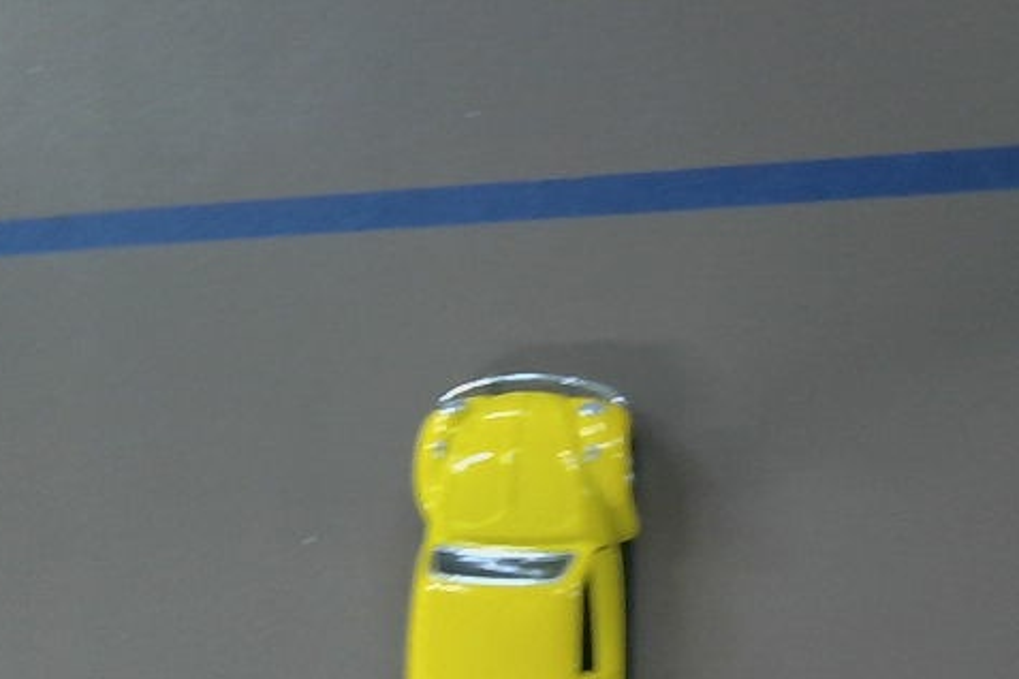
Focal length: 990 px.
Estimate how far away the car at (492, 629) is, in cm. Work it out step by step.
Physical size ≈ 4.5 cm
Edges: (409, 628), (625, 632)
Size in pixels = sqrt((625 - 409)^2 + (632 - 628)^2) = 216 px
Distance = focal length * physical size / size in pixels = 990 * 4.5 / 216 = 20.6 cm
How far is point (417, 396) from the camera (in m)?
0.242
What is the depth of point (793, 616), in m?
0.222
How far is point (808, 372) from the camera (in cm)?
22.7
